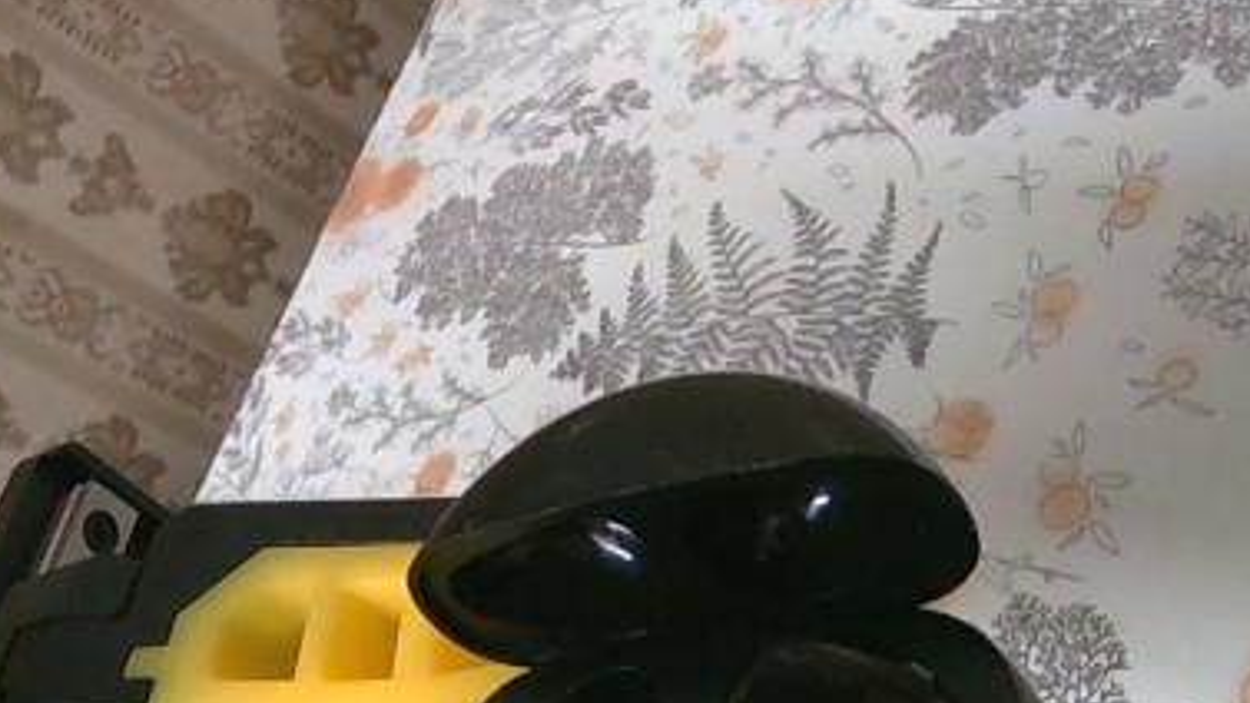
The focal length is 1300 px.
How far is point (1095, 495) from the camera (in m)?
0.319
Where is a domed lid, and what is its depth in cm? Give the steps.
Pixel: (721, 495)
Opposite edges: (424, 543), (944, 476)
Size in pixels = √((944 - 424)² + (543 - 476)²) = 524 px
Real size ≈ 4.1 cm
Distance from the camera = focal length · real size / size in pixels = 1300 · 4.1 / 524 = 10.2 cm
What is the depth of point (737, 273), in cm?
44.8
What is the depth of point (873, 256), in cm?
40.8
